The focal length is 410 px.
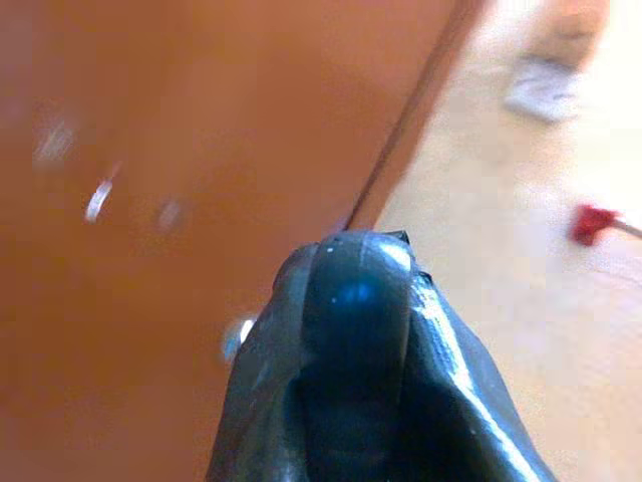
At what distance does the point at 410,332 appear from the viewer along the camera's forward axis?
63 millimetres

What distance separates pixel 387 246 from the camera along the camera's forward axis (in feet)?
0.203

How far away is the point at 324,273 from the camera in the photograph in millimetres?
61

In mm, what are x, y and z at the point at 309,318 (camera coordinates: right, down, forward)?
(-2, 12, 60)

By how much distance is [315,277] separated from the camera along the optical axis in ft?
0.204

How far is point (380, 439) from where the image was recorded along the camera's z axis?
61mm

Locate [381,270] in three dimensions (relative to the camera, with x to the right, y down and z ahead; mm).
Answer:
(8, 5, 59)

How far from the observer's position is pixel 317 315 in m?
0.060

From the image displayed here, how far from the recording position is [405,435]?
0.060 meters

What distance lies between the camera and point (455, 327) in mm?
67

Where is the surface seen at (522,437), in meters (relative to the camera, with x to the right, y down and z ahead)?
(0.028, 0.029, 0.058)

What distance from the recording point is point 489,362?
0.230ft
